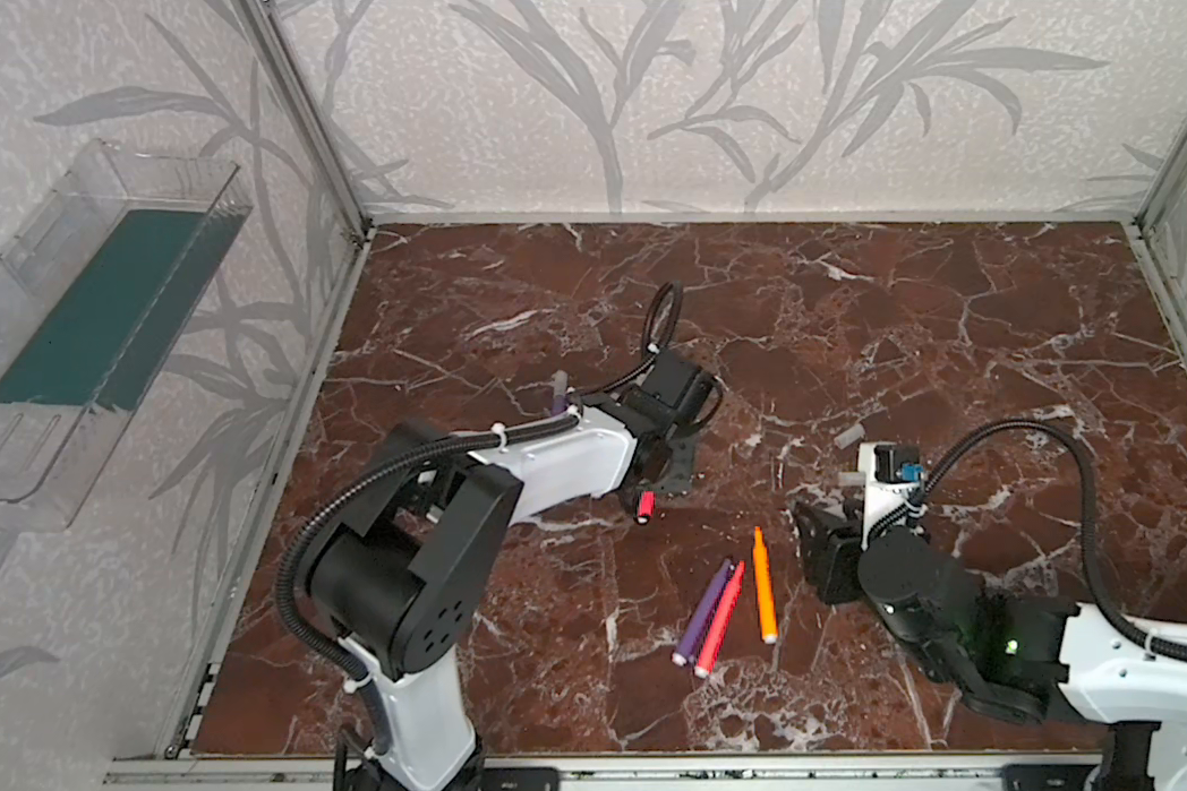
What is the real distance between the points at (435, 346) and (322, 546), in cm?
61.5
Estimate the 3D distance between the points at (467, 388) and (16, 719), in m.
0.507
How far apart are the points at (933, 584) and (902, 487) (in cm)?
12.1
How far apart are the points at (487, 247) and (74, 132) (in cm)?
52.7
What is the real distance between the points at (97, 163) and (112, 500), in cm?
31.7
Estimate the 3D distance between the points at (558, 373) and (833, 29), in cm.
55.6
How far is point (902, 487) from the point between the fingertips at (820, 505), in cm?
13.3
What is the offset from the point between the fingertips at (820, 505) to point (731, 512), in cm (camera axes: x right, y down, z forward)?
-8.5, 4.2, 13.3
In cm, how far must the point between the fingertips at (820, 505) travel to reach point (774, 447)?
19.0
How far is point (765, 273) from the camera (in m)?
1.179
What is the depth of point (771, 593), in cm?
87.8
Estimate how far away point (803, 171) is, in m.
1.224
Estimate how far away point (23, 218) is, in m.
0.684
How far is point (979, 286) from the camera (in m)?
1.166
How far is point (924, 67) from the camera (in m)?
1.093
